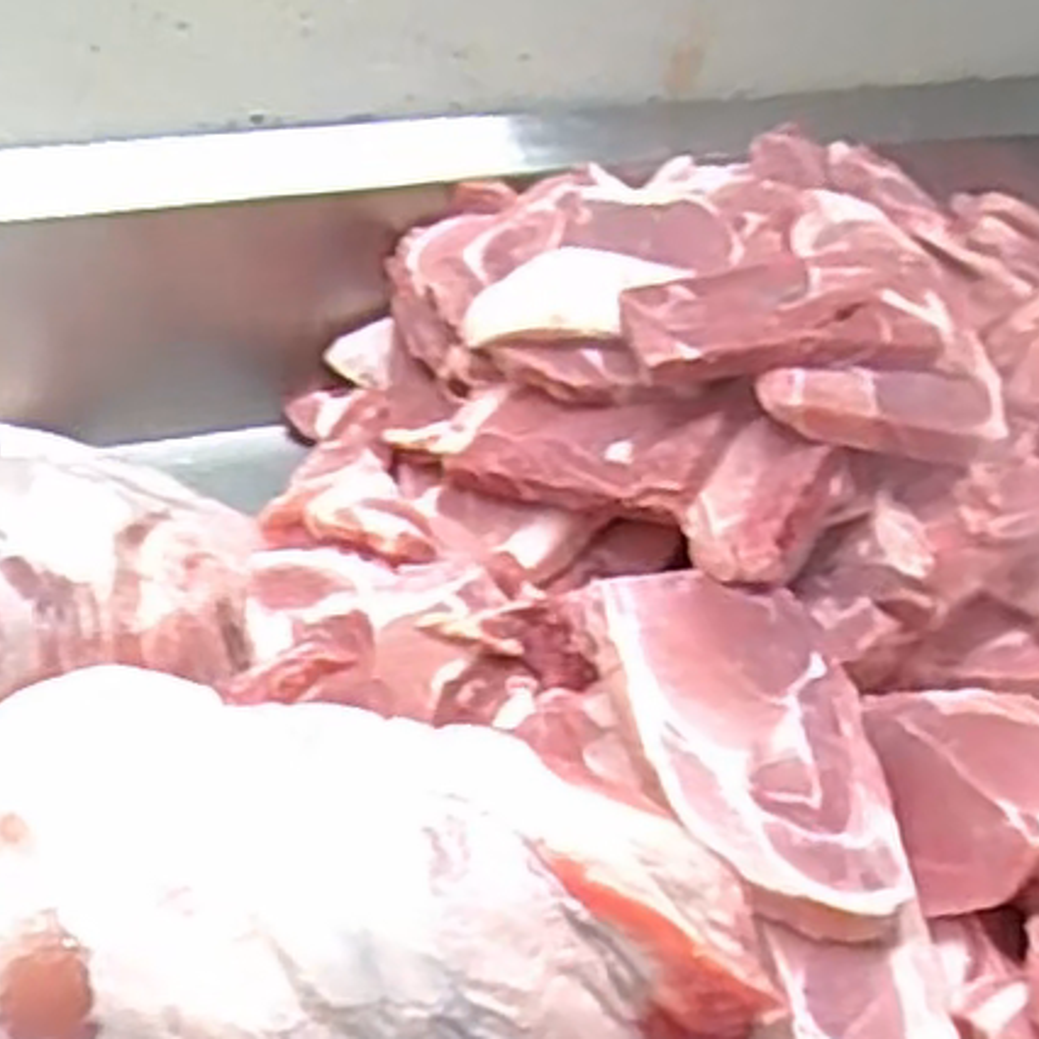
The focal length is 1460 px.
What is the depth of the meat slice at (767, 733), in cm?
66.6
